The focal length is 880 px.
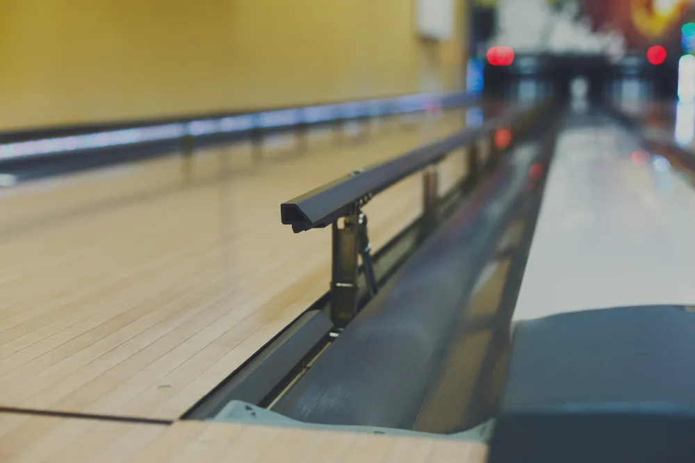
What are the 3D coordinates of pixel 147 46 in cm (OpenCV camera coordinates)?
(-191, -176, 839)

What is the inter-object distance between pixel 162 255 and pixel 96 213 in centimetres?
133

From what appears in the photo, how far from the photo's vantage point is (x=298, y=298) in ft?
9.81

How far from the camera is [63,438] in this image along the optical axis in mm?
1735

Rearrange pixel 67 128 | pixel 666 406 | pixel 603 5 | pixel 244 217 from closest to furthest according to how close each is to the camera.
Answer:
1. pixel 666 406
2. pixel 244 217
3. pixel 67 128
4. pixel 603 5

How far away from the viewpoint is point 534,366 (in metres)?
1.77

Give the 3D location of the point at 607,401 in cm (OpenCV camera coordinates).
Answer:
(45, 30, 154)

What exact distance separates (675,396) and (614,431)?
14 cm

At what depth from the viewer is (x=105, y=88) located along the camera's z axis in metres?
7.91

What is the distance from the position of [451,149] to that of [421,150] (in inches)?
37.3

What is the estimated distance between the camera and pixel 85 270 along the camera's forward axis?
342cm

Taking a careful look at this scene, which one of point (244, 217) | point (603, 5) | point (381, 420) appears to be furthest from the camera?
point (603, 5)

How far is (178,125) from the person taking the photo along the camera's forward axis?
24.3ft

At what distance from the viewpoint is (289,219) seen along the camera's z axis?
92.0 inches

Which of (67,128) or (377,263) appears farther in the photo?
(67,128)

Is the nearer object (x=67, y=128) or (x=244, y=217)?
(x=244, y=217)

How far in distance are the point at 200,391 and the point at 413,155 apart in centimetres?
218

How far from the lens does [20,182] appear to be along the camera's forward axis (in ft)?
20.1

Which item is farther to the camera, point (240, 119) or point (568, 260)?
point (240, 119)

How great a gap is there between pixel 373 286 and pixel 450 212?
2481mm

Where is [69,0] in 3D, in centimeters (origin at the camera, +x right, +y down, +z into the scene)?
(-246, -205, 779)

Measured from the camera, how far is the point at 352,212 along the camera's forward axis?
291cm

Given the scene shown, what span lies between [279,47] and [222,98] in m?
1.70
